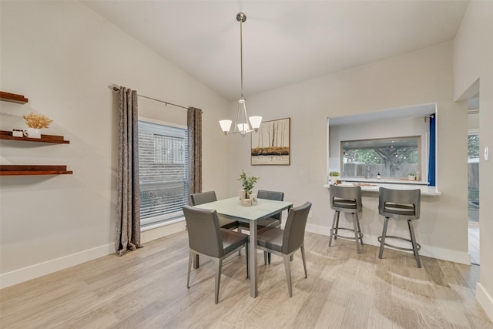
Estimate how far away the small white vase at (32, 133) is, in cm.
225.0
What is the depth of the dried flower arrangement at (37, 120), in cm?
226.4
